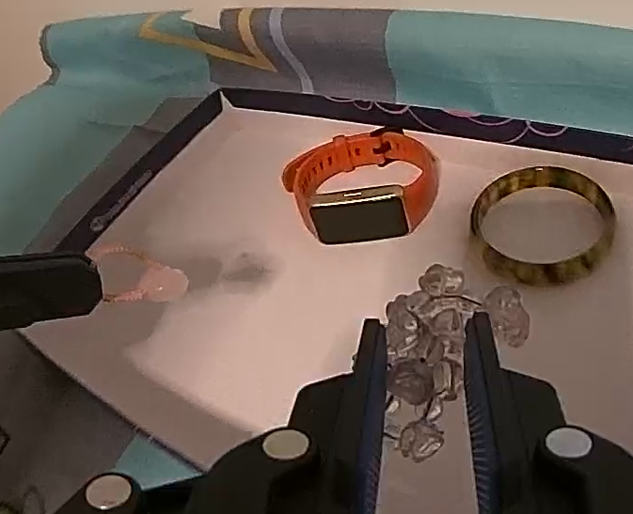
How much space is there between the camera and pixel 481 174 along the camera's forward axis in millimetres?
258

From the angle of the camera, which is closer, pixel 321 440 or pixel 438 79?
pixel 321 440

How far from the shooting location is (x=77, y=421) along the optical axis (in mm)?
238

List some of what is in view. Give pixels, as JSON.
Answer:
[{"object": "clear bead bracelet", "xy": [437, 325]}]

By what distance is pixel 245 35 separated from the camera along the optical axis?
386mm

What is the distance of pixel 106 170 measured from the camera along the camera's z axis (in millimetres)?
368

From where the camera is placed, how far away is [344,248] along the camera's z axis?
0.843 feet

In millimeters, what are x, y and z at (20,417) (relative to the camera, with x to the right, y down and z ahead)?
(-146, 80, 248)

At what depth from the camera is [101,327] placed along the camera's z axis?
0.884 feet

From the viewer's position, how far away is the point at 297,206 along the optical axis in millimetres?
285

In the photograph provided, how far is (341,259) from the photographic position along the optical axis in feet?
0.83

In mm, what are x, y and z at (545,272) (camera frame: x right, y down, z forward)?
(87, 7, 207)

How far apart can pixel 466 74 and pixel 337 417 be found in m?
0.26

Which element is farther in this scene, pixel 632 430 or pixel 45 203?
pixel 45 203

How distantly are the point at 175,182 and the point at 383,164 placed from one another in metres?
0.12

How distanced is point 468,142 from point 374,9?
12.5 cm

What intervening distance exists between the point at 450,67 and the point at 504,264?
14.2cm
